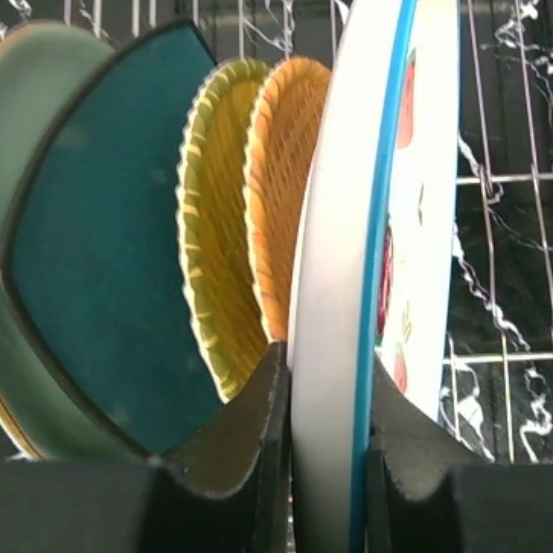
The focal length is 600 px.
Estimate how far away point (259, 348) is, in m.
0.223
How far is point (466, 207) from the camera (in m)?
0.388
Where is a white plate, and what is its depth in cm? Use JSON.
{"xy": [387, 40], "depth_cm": 9.9}
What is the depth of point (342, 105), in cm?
9.9
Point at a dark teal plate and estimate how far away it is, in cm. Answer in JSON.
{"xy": [89, 253], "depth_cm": 21.2}
